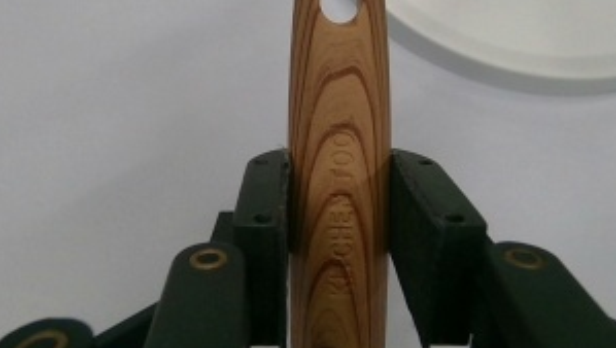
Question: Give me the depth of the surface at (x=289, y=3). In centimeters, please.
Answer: 20.8 cm.

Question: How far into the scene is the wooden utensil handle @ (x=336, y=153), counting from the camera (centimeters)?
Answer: 9.4 cm.

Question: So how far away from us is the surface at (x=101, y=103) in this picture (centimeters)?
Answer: 18.5 cm.

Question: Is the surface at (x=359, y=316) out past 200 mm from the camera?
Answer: No.

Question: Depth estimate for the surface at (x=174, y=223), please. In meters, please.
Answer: 0.168 m.

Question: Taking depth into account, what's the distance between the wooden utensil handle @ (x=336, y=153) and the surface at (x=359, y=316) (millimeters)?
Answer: 35 mm.

